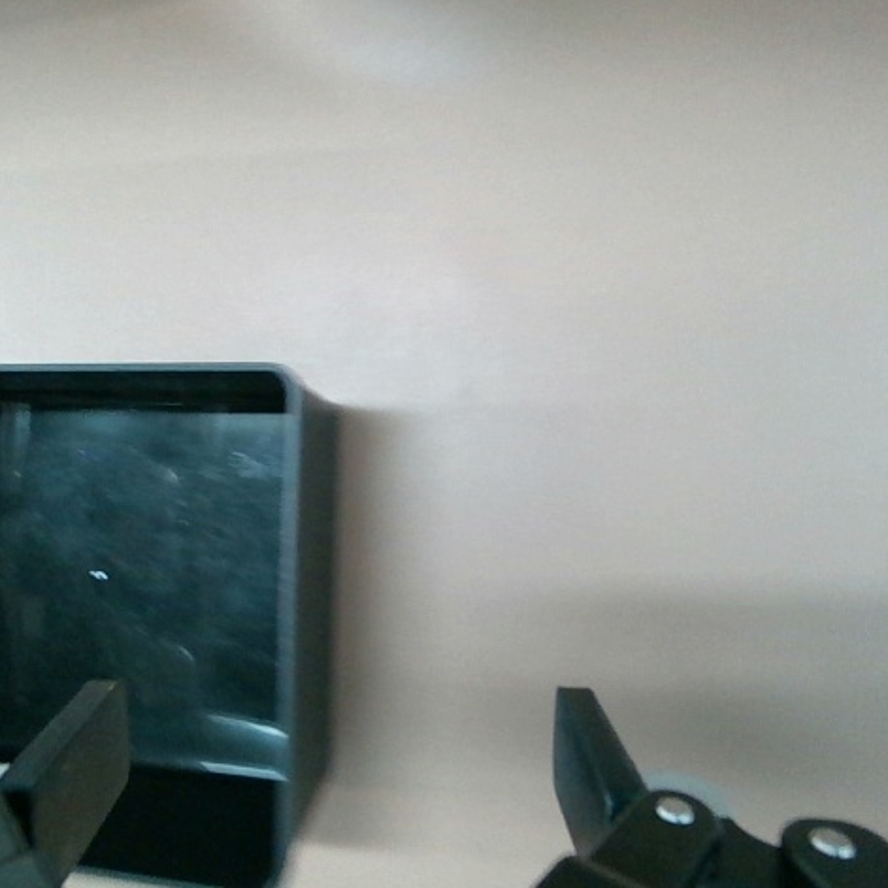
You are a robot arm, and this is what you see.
Give the horizontal offset in the image from the fingertips to the box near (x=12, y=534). Report lengths in centimeters. No need to be exact.
Answer:
23 to the left
I need the approach-axis distance from the fingertips to the box. Report lengths in centimeters. No need to be exact. Digits only.
Answer:
29
